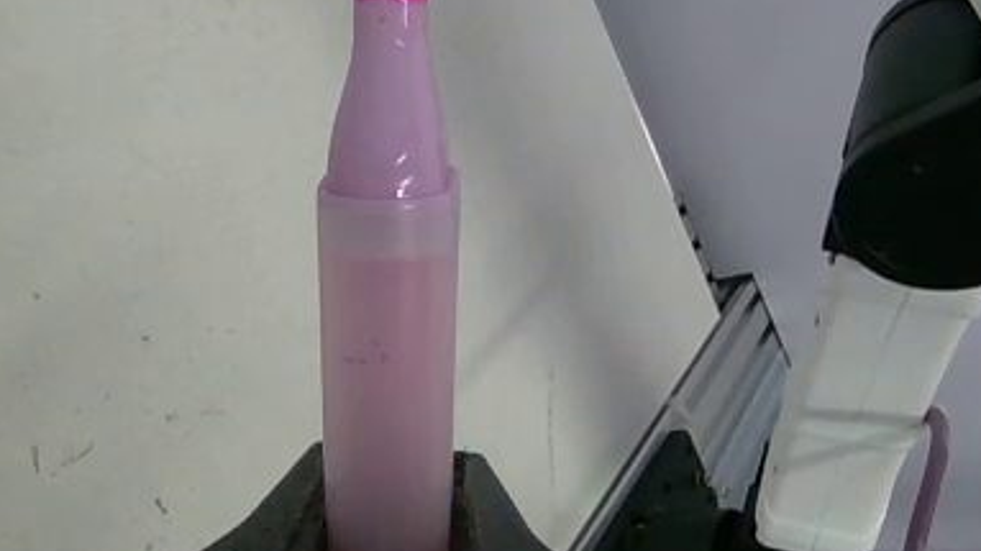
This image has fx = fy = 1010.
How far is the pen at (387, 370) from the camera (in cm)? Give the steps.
Real span ≈ 1.4 cm
Opposite edges: (321, 370), (454, 370)
Apparent span = 454 − 321 = 133 px
Depth = focal length × real span ÷ apparent span = 1010 × 1.4 ÷ 133 = 10.6 cm
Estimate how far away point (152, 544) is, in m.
0.372
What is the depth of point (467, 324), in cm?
52.8
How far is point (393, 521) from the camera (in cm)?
10.9
